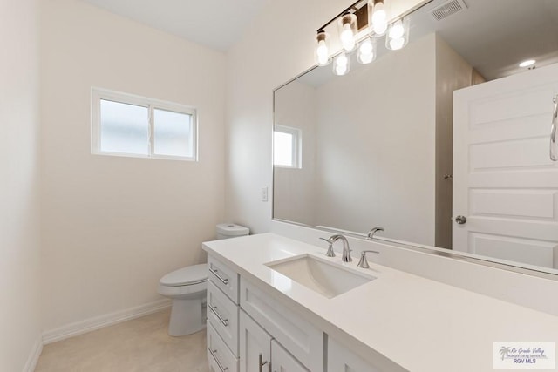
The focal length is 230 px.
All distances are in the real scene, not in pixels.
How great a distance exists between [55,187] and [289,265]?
1882 mm

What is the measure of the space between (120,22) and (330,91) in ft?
6.50

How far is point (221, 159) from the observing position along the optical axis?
2.53 meters

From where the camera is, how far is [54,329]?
1743mm

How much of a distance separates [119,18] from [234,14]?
99 cm

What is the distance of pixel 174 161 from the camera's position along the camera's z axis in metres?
2.24

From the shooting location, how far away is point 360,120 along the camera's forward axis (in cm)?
121

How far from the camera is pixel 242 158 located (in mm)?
2221

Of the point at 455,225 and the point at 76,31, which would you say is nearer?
the point at 455,225

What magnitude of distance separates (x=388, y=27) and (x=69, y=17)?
2.32 m

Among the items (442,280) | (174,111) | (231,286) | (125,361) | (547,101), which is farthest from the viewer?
(174,111)

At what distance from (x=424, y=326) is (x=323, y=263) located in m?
0.57

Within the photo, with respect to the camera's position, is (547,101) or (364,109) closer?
(547,101)

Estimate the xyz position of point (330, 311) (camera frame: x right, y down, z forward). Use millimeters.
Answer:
(150, 362, 661)

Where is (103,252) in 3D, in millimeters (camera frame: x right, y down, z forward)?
(-1477, 557, 1926)

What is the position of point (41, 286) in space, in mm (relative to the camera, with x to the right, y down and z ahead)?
(-1773, 748, 1709)

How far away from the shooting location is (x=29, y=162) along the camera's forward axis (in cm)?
146

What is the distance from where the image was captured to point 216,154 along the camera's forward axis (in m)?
2.50

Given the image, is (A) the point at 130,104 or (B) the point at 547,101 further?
(A) the point at 130,104

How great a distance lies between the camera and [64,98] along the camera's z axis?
5.77 feet

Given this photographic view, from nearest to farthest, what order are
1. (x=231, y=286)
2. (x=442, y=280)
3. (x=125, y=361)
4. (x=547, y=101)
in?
(x=547, y=101)
(x=442, y=280)
(x=231, y=286)
(x=125, y=361)

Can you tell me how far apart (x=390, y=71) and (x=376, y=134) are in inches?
11.5

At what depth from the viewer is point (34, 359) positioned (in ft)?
4.95
